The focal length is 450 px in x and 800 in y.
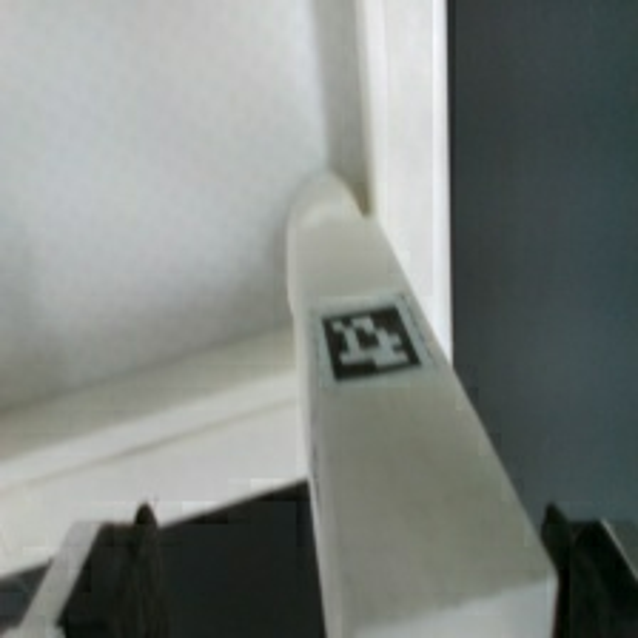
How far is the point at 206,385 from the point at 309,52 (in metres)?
0.086

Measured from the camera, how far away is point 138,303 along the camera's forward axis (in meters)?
0.193

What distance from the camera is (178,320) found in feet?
0.645

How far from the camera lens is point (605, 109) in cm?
19.4

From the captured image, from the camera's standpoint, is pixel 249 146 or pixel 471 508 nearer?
pixel 471 508

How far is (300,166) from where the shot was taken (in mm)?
186

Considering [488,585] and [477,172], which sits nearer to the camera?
[488,585]

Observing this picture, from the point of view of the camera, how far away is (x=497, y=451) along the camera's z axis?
231 millimetres

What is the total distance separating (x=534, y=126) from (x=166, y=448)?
0.560 ft

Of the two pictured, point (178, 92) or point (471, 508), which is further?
point (178, 92)

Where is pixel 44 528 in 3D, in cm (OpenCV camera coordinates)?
(-11.3, 4.9, 18.2)

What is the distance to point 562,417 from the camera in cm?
23.0

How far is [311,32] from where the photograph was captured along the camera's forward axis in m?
0.175

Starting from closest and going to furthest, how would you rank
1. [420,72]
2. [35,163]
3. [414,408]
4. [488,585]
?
[488,585] < [414,408] < [420,72] < [35,163]

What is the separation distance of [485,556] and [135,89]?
0.520ft

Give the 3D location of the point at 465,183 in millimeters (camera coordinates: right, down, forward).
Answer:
(62, -32, 196)

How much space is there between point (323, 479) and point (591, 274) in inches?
7.05

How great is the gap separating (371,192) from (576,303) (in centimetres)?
11.5

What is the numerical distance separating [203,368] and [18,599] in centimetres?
12.5

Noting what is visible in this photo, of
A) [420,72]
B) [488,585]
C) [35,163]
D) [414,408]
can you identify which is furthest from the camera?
[35,163]

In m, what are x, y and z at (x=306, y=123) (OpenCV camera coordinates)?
(-0.007, -0.043, 0.182)

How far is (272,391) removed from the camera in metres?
0.183

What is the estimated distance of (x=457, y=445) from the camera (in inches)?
3.38
